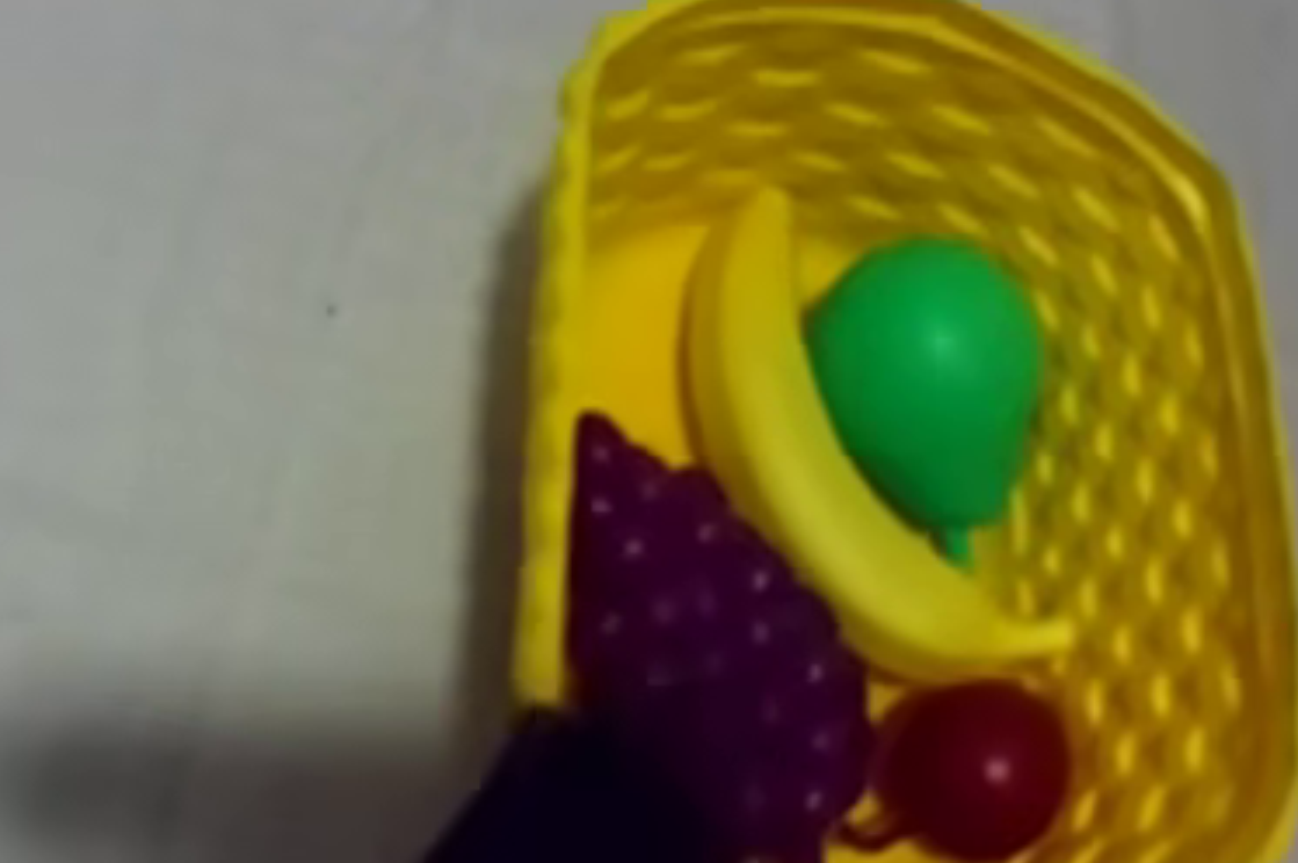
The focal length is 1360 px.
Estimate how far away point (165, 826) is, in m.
0.29
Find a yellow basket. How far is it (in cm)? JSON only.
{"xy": [1160, 186], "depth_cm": 32.0}
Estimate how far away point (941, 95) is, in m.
0.33
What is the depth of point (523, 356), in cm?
35.1
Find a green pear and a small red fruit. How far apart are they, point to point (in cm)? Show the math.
Green pear: at (927, 374), depth ≈ 32.8 cm
Small red fruit: at (976, 770), depth ≈ 30.2 cm
Difference across the image ≈ 9.4 cm
Depth difference = 32.8 - 30.2 = 2.6 cm
Distance = sqrt(difference across the image^2 + depth difference^2) = sqrt(9.4^2 + 2.6^2) = 9.8 cm
